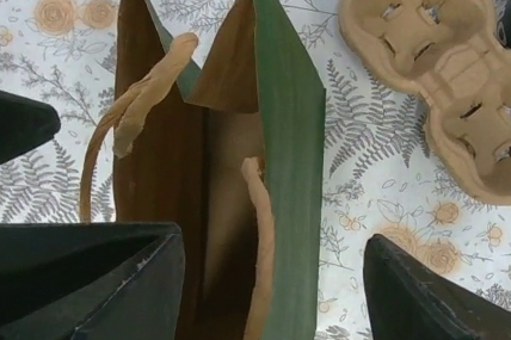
From the fingertips, how far forward (along the gripper axis) is the brown moulded-pulp cup carrier at (418, 20)?
Answer:
29.8 centimeters
In image terms, is the brown moulded-pulp cup carrier at (418, 20) left of the end effector?
Answer:
no
